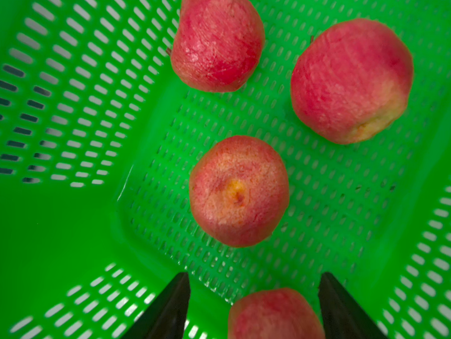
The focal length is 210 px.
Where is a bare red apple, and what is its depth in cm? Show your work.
Position in the image: (352, 76)
Edge pixels: (313, 42), (392, 121)
Span in the image = sqrt((392 - 313)**2 + (121 - 42)**2) = 112 px
Real span ~ 5.3 cm
Distance = focal length * real span / span in the image = 210 * 5.3 / 112 = 9.9 cm
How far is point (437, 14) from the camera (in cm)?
14.6
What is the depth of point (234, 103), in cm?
15.9
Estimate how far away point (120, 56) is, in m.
0.13
